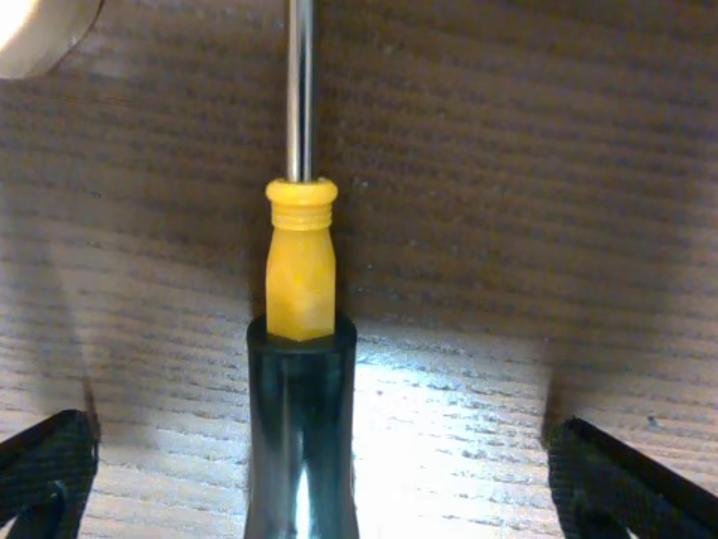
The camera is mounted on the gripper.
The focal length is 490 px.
Query: Estimate how far from the lens pixel [154, 134] is.
(a) 7.8cm (b) 4.1cm
Result: (a)
Query: What is the direct line distance between pixel [498, 416] and pixel [533, 473] (centimeters)?
Result: 1.7cm
Query: I need the depth offset of pixel [533, 473] relative to pixel [410, 196], please.
(a) 2.1cm (b) 1.1cm (c) 4.3cm (d) 0.5cm
Result: (a)
